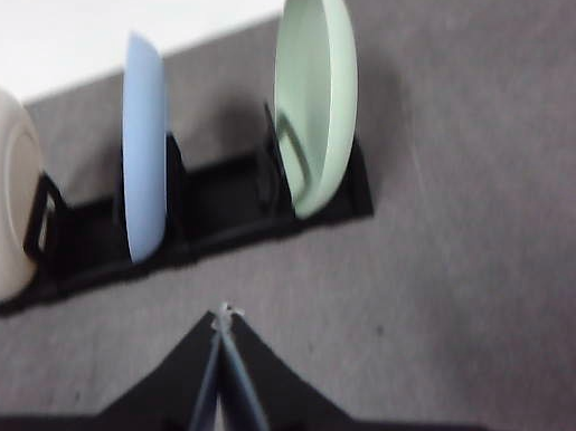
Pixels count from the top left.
1. If the hand keeps moving straight where it points, how far until the fingertips are level with the rack at pixel column 209, row 207? [millimetres]
368 millimetres.
2. Sideways, where's the rack at pixel column 209, row 207 compared to the fingertips? [millimetres]
17 millimetres to the left.
